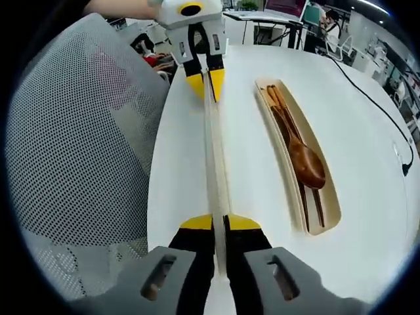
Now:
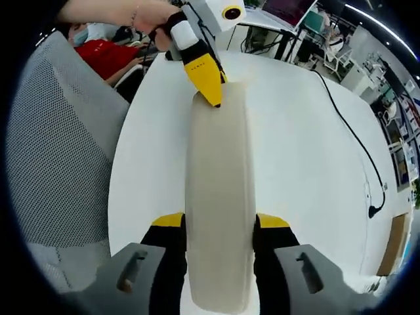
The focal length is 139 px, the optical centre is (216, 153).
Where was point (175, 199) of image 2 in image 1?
[240, 150]
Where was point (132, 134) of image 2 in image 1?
[180, 104]
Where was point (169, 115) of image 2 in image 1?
hidden
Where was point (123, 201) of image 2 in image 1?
[173, 163]
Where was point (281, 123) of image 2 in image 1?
[313, 90]
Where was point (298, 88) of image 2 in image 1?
[316, 67]
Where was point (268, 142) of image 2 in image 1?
[308, 102]
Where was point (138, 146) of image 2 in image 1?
[189, 111]
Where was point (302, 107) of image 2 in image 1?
[324, 80]
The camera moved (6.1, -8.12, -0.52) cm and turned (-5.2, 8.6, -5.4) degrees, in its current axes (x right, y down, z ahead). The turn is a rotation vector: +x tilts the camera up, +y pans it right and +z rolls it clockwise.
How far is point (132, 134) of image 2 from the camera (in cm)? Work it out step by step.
In image 1: (180, 104)
Lens distortion: too large to triangulate
Depth by eye: about 21.2 cm
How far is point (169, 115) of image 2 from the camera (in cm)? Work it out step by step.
In image 1: hidden, so can't triangulate
Depth by eye: about 23.3 cm
